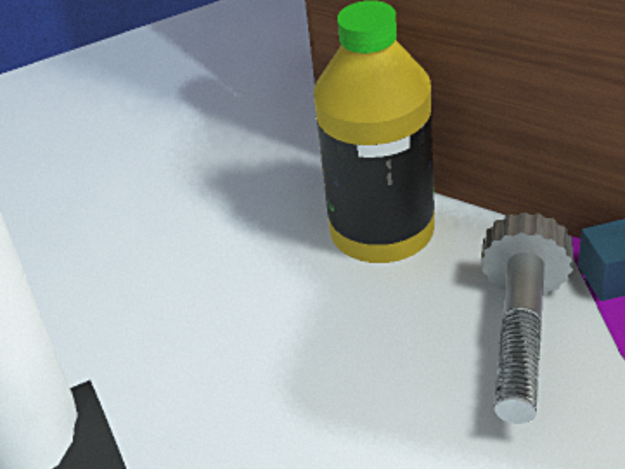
The bottle at (x=376, y=141) — depth (centimeters)?
~56.1 cm
Distance of the block at (x=617, y=258) from camera < 30 cm? Write 1 for yes and 0 for no.
0
Could you tell me how far apart the bottle at (x=376, y=141) and the bolt at (x=525, y=272) really are (centimeters)?
~10.4 cm
